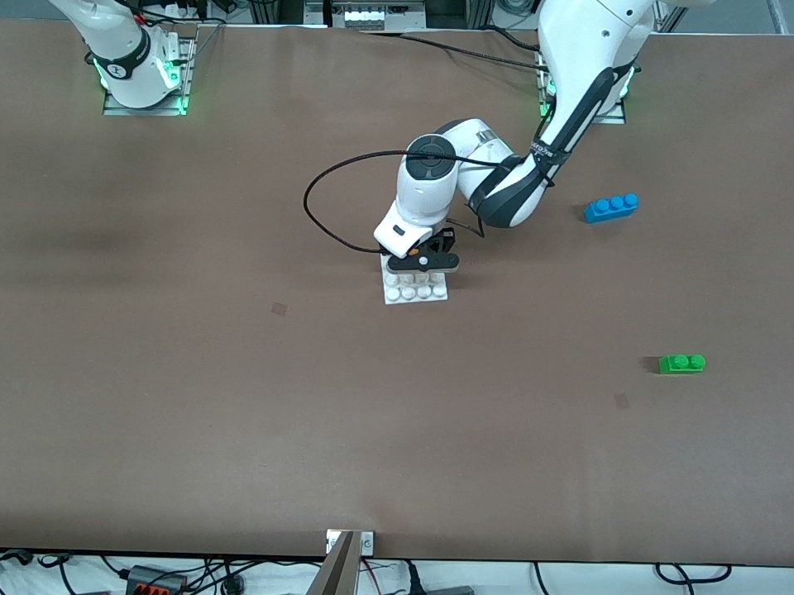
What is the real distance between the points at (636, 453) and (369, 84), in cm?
97.9
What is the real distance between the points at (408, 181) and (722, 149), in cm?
91.2
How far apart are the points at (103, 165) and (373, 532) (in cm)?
97.6
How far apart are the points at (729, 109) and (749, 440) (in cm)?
76.3
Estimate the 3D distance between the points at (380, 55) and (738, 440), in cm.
112.5
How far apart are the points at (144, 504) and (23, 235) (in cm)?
63.7
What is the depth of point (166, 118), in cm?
126.0
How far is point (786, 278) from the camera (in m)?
1.129
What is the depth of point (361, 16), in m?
2.203
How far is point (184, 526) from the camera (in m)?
0.974
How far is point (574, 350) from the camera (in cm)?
108.0
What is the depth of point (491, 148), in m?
0.779
